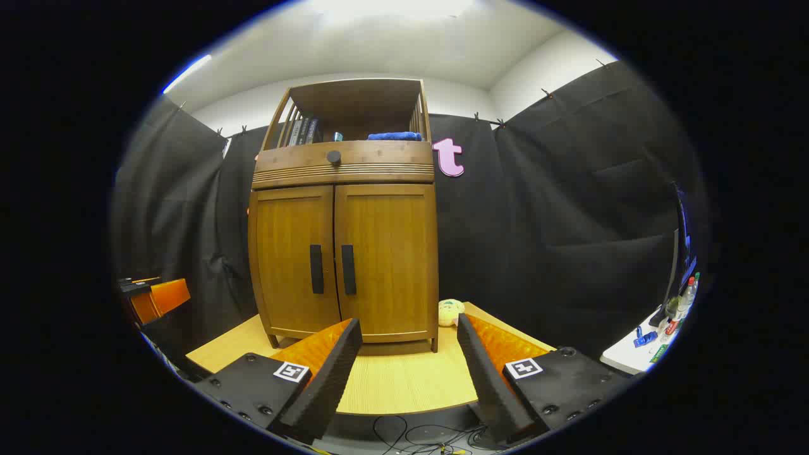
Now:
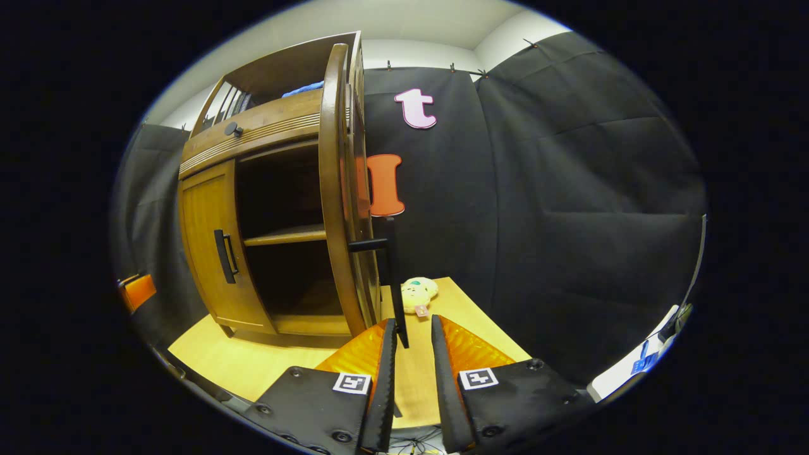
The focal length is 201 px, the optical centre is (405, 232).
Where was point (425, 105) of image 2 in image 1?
[455, 154]
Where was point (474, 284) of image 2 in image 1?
[489, 308]
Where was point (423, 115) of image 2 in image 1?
[454, 164]
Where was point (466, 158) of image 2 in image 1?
[486, 203]
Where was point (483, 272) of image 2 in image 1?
[496, 297]
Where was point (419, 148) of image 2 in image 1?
[450, 194]
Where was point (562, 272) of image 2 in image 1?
[562, 291]
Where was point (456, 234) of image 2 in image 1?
[476, 266]
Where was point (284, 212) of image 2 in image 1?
hidden
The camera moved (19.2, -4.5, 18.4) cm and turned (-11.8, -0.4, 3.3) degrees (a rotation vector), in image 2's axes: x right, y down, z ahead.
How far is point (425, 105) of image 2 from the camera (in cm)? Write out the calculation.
Match in image 1: (455, 154)
Lens distortion: too large to triangulate
Estimated depth ≈ 91.0 cm
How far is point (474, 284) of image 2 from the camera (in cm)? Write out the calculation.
Match in image 1: (489, 308)
Lens distortion: too large to triangulate
Estimated depth ≈ 106.5 cm
